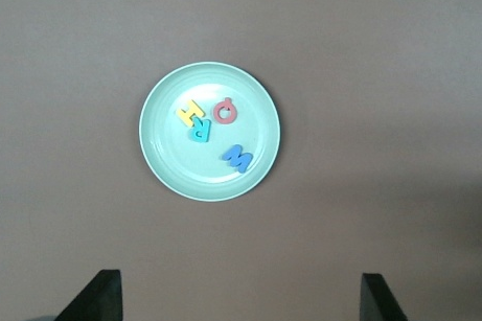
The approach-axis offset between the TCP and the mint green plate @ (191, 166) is 0.438 m.
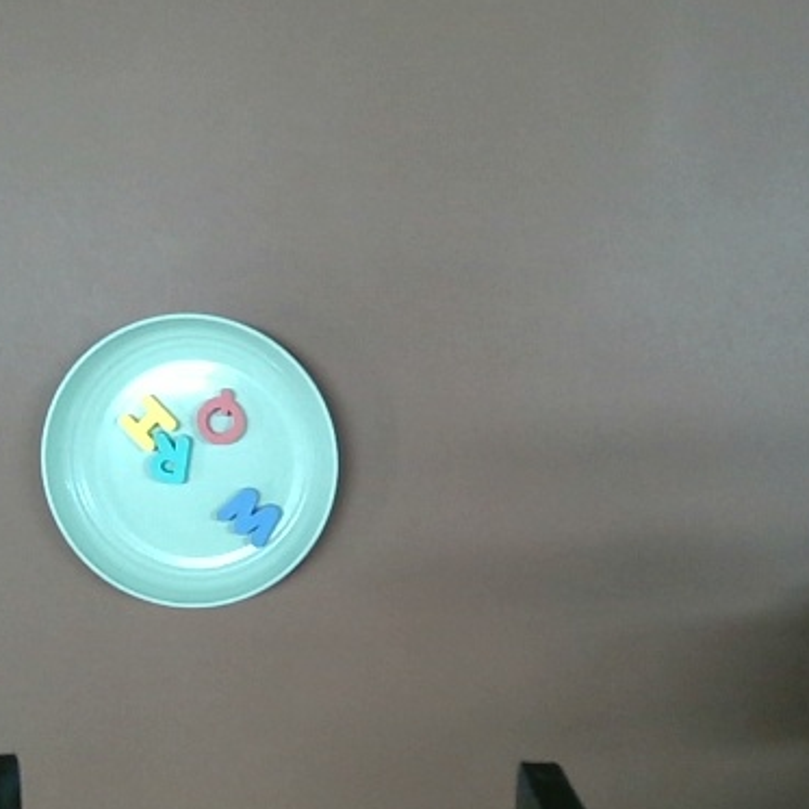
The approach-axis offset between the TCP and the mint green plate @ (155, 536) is 0.429 m.
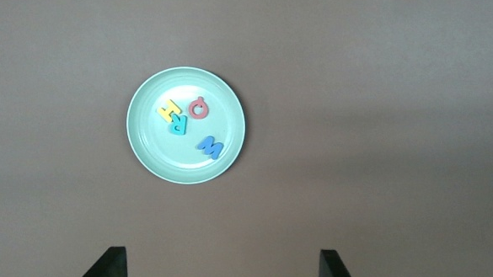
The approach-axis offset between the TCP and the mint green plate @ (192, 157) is 0.416 m.
